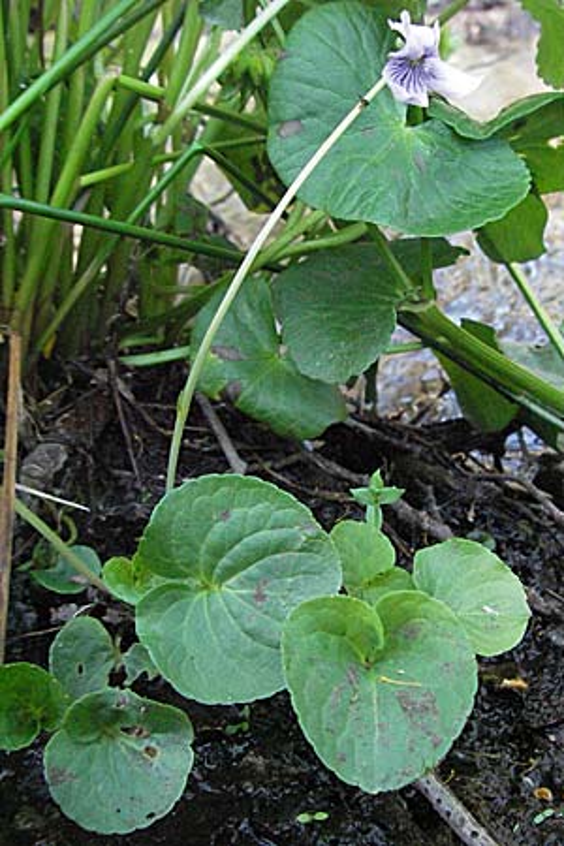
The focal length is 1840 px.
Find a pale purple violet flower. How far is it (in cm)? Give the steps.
Position in the image: (422, 66)
Opposite edges: (388, 21), (448, 98)
Size in pixels = sqrt((448 - 388)^2 + (98 - 21)^2) = 98 px
True size: about 1.8 cm
Depth = focal length * true size / size in pixels = 1840 * 1.8 / 98 = 33.8 cm
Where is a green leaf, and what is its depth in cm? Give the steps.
Position in the image: (228, 583)
Opposite edges: (198, 700), (258, 480)
Size in pixels = sqrt((258 - 198)^2 + (700 - 480)^2) = 228 px
True size: about 3.8 cm
Depth = focal length * true size / size in pixels = 1840 * 3.8 / 228 = 30.7 cm
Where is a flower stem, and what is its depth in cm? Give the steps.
Position in the image: (247, 267)
Opposite edges: (168, 489), (378, 79)
Size in pixels = sqrt((378 - 168)^2 + (489 - 79)^2) = 461 px
True size: about 8.7 cm
Depth = focal length * true size / size in pixels = 1840 * 8.7 / 461 = 34.7 cm
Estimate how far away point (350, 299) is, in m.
0.379
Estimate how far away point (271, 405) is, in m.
0.387
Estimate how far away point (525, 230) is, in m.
0.399
